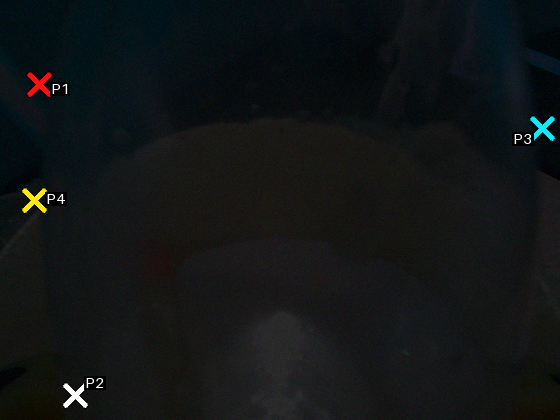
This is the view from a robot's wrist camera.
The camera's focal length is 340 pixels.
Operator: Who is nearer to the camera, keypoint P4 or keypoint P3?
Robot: keypoint P4
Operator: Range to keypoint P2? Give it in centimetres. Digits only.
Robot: 6.0
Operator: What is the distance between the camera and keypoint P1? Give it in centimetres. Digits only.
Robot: 17.3
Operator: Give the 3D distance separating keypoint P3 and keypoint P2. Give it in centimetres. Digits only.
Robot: 64.8
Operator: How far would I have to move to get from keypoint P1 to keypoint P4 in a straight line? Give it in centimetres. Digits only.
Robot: 6.0
